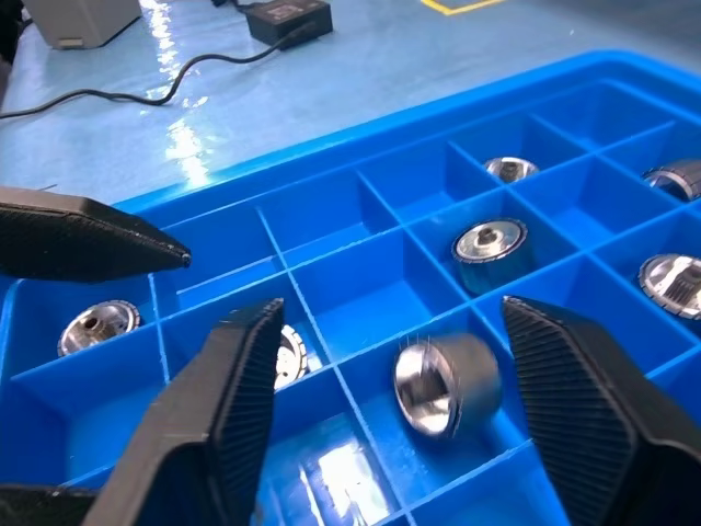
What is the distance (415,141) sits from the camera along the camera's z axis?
0.731ft

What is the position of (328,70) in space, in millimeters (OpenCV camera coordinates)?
(-14, -176, 401)

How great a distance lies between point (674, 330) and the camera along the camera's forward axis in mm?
147

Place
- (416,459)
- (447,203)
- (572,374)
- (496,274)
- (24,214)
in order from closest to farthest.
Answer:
(572,374)
(24,214)
(416,459)
(496,274)
(447,203)

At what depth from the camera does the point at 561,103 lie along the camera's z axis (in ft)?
0.772

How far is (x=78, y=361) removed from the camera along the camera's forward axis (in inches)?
6.54

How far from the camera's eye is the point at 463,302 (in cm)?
16.8

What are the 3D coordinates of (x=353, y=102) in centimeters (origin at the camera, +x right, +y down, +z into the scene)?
(0.8, -13.1, 35.7)

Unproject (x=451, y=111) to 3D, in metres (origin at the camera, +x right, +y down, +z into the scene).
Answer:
(0.055, -0.076, 0.218)

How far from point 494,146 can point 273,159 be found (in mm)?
122

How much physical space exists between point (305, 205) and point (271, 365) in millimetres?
140

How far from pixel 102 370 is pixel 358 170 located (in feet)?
0.477

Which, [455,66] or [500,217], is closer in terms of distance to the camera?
[500,217]

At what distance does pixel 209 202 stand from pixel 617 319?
0.178m

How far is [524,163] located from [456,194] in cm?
3.8

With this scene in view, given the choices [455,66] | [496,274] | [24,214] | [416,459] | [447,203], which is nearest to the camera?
[24,214]

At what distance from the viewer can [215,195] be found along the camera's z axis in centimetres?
19.9

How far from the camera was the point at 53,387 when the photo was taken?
6.64 inches

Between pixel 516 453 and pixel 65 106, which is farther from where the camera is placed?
pixel 65 106

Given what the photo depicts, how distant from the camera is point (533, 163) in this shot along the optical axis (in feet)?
0.801

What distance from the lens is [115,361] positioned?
17.3 centimetres

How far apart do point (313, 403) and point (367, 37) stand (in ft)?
1.322

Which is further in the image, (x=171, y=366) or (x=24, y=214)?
(x=171, y=366)
